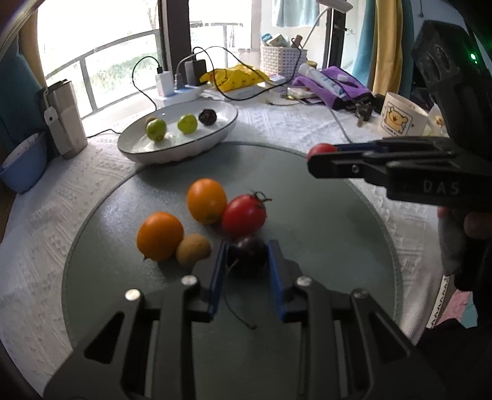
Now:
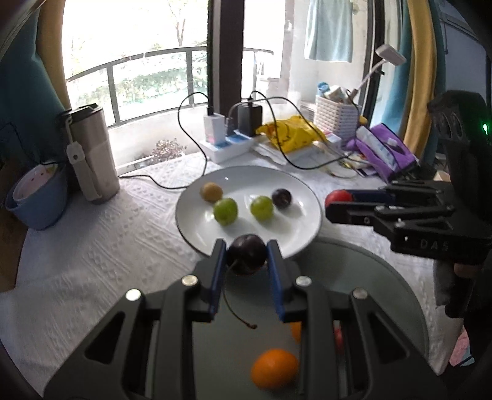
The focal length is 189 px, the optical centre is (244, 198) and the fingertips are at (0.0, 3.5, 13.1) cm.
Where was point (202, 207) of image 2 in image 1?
[141, 133]
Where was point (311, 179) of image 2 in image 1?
[247, 107]
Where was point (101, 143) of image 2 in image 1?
[71, 106]
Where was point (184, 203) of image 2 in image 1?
[127, 132]
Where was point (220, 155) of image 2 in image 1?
[168, 102]
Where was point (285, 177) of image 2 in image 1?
[215, 104]
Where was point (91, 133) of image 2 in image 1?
[62, 99]
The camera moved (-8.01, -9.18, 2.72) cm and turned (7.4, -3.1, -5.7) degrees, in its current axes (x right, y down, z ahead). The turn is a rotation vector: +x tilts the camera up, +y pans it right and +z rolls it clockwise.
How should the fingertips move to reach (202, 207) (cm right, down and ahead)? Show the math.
Match in image 1: (141, 133)
Lens distortion: too large to triangulate
Depth by eye ≈ 25.1 cm
Right of the camera = (x − centre x) × depth ÷ focal length = (202 − 244) × 25.1 ÷ 189 = -5.6 cm
Down from the camera = (y − centre y) × depth ÷ focal length = (207 − 198) × 25.1 ÷ 189 = 1.2 cm
Offset = (right, down, depth) − fingertips = (-5.6, 1.2, 25.1) − (0.0, 3.5, 13.1) = (-5.6, -2.3, 12.0) cm
Is that point where the fingertips would close? no
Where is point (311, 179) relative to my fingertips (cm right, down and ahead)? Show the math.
Match in image 1: (247, 107)
Lens distortion: small
With the camera's turn undone = (247, 107) rotated by (-7.4, 3.1, 5.7) degrees = (264, 136)
Disparity in x = 264 − 311 = -47 px
Pixels from centre = 264 − 244 = 20 px
Depth = (focal length × move right − pixels from centre × move ahead) ÷ disparity = (189 × (-8.01) − 20 × 2.72) ÷ (-47) = (-1513.89 − 54.4) ÷ (-47) = -1568.29 ÷ (-47) = 33.4 cm
Right of the camera ≈ 12.4 cm
Down from the camera ≈ -3.5 cm
Offset = (right, down, depth) − fingertips = (12.4, -3.5, 33.4) − (0.0, 3.5, 13.1) = (12.4, -7.0, 20.3) cm
Is that point where the fingertips would close? no
